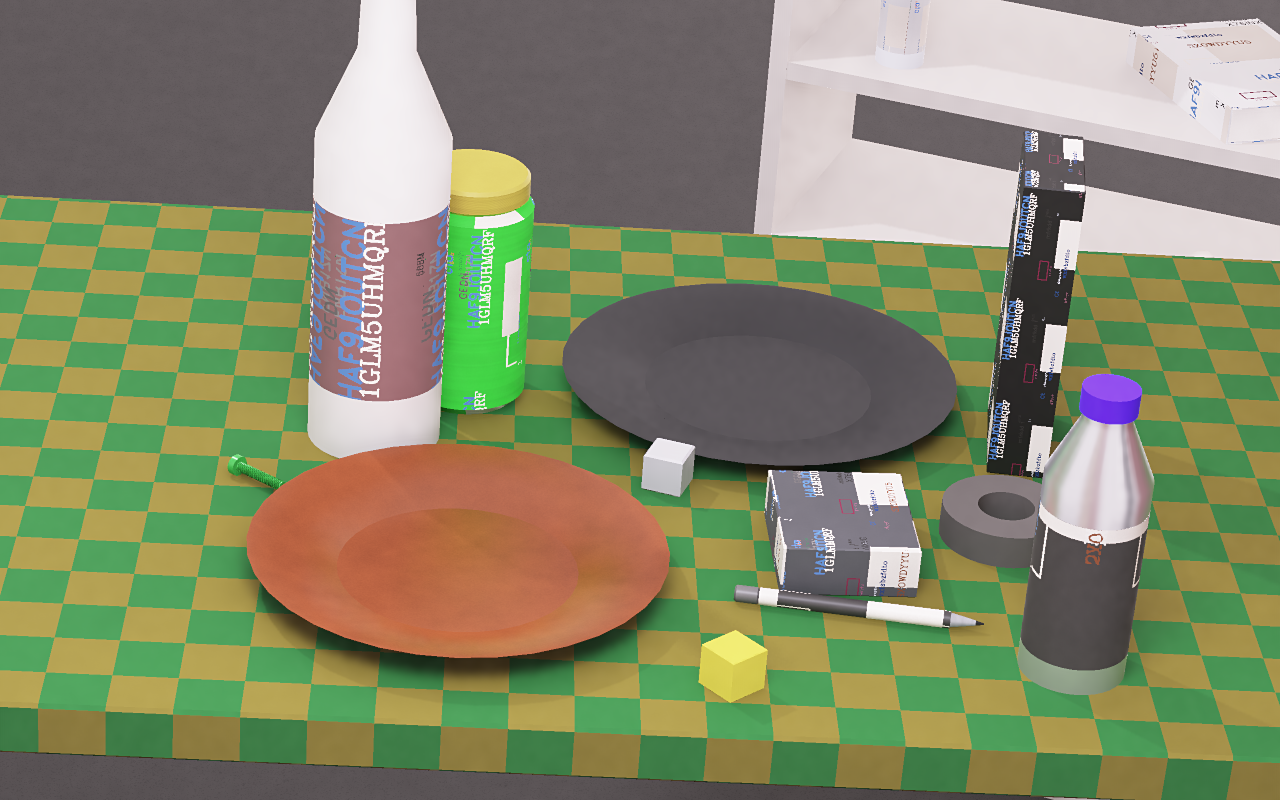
Which is the more faraway one, the box seen at column 1035, row 303 or pixel column 245, row 216?
Pixel column 245, row 216

Which is the more faraway one, the bottle seen at column 1088, row 546 or pixel column 462, row 122?
Pixel column 462, row 122

Which is the more faraway one, pixel column 305, row 228 or pixel column 273, row 513?
Pixel column 305, row 228

Please determine how far apart the bolt seen at column 242, row 466 and the box seen at column 1035, row 303 are. Give it in metres.
About 0.45m

Range to the bolt seen at column 242, row 466? Give it in metres.
About 1.89m

how far away is the jar seen at column 486, row 282 from the camera in this shot
Give it in metres.
About 1.93m

distance from camera to pixel column 542, row 500? Give it in metres.
About 1.87m

